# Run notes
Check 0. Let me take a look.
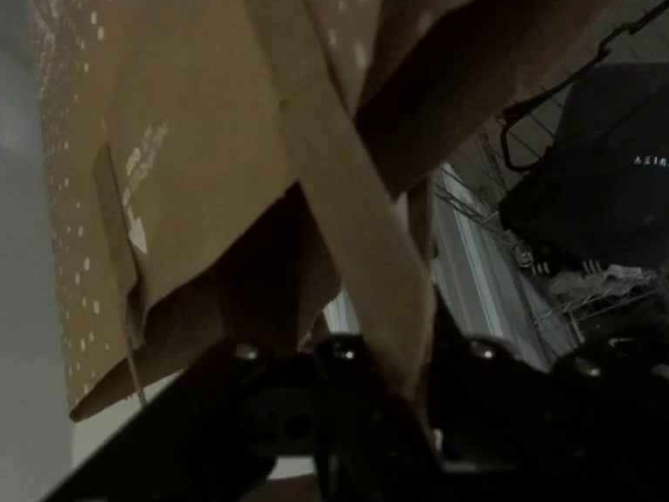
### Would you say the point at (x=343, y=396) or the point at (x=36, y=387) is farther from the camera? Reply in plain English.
That would be the point at (x=36, y=387).

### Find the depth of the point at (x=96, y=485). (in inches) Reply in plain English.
The camera is 3.4 in from the point at (x=96, y=485).

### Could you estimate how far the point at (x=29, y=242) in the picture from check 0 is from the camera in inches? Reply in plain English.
Maybe 23.3 in.

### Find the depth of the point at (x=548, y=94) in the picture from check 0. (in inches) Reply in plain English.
It's 29.9 in away.

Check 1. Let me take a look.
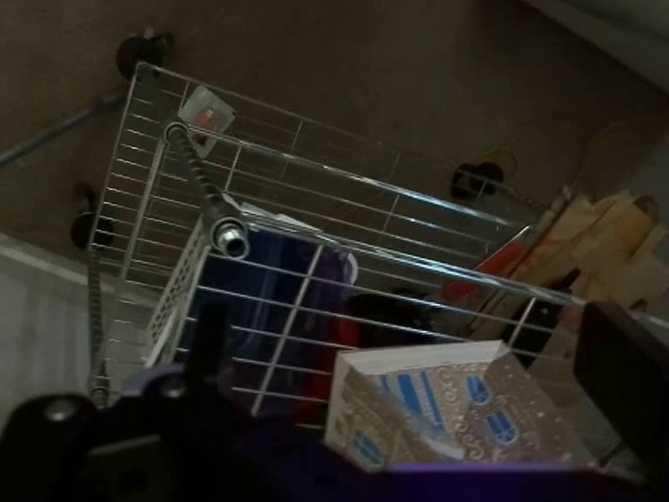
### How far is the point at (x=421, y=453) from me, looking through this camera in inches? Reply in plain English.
The camera is 19.1 in from the point at (x=421, y=453).

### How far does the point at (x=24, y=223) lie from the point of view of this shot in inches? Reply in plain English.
Maybe 55.6 in.

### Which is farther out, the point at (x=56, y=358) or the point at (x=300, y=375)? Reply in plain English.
The point at (x=56, y=358) is more distant.

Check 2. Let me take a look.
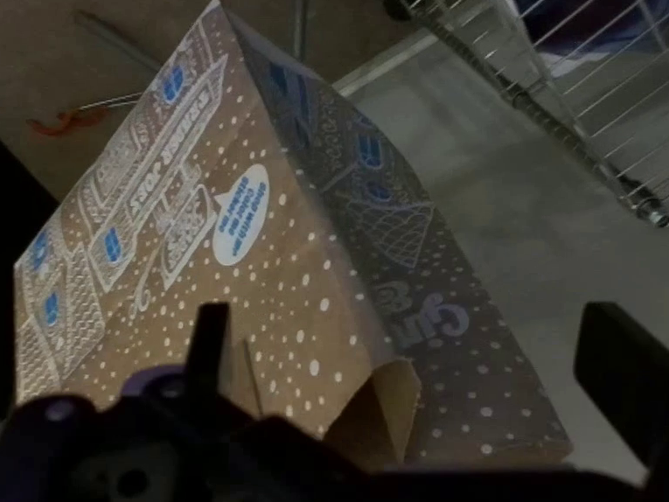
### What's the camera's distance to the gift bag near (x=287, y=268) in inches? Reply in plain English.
The depth is 10.8 in.

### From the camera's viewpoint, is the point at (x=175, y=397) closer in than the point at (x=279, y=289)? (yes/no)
yes

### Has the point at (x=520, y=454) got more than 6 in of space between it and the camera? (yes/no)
yes

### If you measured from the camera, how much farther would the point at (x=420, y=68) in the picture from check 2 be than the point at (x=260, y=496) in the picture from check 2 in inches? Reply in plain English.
Depth difference is 55.0 in.

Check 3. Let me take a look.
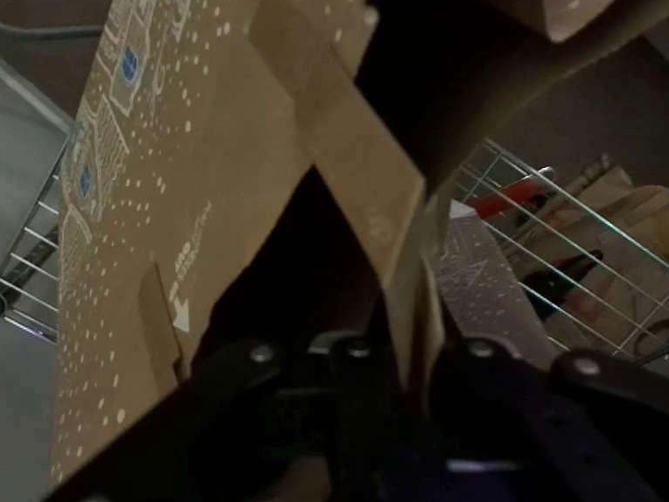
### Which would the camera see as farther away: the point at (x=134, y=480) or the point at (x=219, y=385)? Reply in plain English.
The point at (x=219, y=385) is further away.

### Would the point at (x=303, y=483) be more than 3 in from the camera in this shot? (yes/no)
yes

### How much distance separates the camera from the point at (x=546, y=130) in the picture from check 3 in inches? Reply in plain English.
Around 65.8 in.

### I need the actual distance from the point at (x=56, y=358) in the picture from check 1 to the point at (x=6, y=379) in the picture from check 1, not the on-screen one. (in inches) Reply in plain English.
I'd say 5.4 in.

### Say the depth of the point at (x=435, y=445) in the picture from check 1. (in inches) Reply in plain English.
Maybe 21.2 in.

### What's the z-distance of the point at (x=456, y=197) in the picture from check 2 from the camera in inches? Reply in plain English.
42.9 in from the camera.

